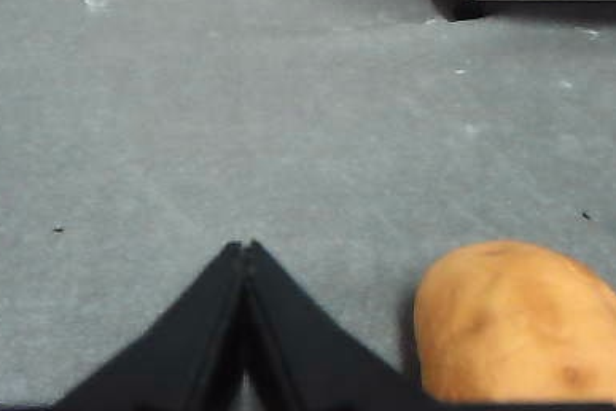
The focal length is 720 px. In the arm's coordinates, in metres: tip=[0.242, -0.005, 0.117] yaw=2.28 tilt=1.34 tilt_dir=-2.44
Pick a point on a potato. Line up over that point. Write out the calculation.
Potato: pixel (534, 325)
Where the gripper would land: below the image
Offset right in the image ~ 0.076 m
Offset up in the image ~ 0.039 m
Image right, in the arm's axes = (cos(yaw), sin(yaw)) = (cos(2.28), sin(2.28)) = (-0.651, 0.759)
Image up, in the arm's axes = (-sin(yaw), cos(yaw)) = (-0.759, -0.651)
Move = offset right * image right + offset up * image up = 0.076 * (-0.651, 0.759) + 0.039 * (-0.759, -0.651) = (-0.079, 0.032) m
New position = tip + move = (0.242, -0.005) + (-0.079, 0.032) = (0.163, 0.027) m
Length of the move = sqrt((-0.079)**2 + 0.032**2) = 0.085 m
Lined up before the move (within 0.02 m)? 0.085 >= 0.02, so no
